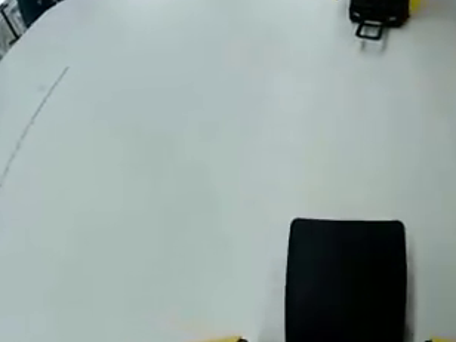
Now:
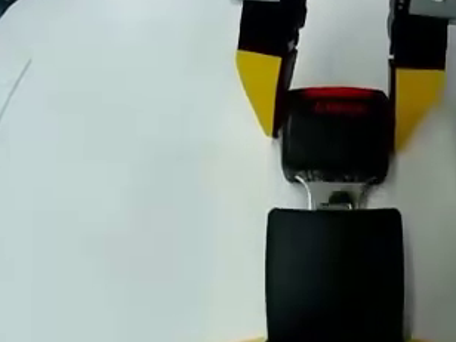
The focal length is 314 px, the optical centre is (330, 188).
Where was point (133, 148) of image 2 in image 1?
[165, 157]
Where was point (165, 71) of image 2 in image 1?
[197, 89]
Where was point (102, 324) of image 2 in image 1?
[121, 317]
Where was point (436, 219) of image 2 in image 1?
[443, 235]
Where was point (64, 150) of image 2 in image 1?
[94, 153]
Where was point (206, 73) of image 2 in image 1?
[237, 93]
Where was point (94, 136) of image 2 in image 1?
[125, 143]
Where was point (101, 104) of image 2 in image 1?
[134, 114]
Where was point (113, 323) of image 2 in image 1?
[132, 316]
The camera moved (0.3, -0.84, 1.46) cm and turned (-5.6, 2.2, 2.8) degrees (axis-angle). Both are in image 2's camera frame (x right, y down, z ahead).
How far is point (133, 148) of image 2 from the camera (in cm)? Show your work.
In image 1: (165, 157)
Lens distortion: too large to triangulate
Estimated depth: about 16.1 cm
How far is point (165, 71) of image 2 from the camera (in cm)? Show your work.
In image 1: (197, 89)
Lens distortion: too large to triangulate
Estimated depth: about 18.4 cm
